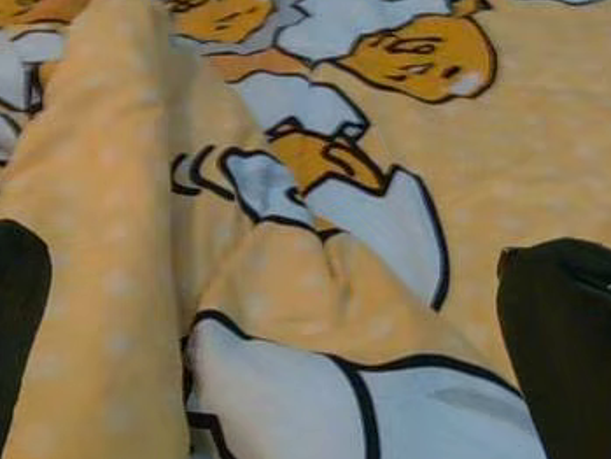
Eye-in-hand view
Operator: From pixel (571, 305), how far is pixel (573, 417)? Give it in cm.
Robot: Around 1.3 cm.
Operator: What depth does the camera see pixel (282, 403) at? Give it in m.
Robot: Around 0.262 m.
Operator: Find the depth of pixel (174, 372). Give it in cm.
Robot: Around 25.3 cm.
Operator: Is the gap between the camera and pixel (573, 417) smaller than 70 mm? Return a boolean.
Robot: False
